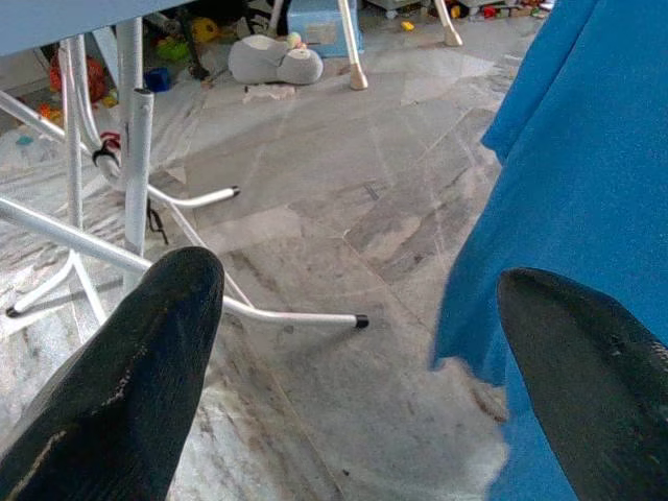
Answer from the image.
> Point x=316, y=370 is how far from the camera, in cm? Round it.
roughly 83cm
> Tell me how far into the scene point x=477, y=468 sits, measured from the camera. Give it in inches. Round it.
roughly 28in
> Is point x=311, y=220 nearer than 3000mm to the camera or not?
yes
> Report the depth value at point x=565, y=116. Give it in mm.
roughly 308mm
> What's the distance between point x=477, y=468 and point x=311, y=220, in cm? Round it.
roughly 67cm
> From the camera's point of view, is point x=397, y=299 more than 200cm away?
no
